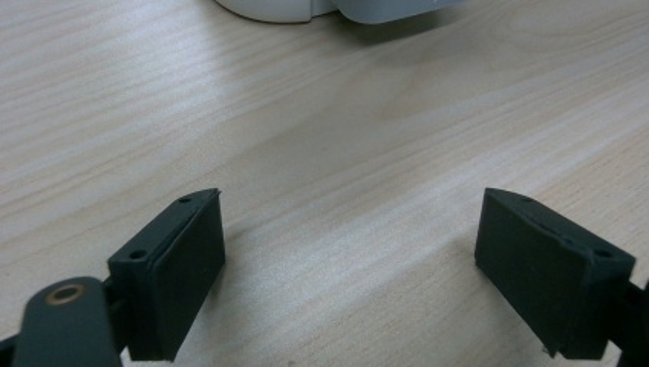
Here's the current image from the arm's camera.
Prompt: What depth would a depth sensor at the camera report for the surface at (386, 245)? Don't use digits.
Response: eleven centimetres

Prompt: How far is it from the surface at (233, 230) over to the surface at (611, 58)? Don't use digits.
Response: nineteen centimetres

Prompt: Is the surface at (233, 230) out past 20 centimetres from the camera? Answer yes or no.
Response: no

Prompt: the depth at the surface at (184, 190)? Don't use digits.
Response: twelve centimetres

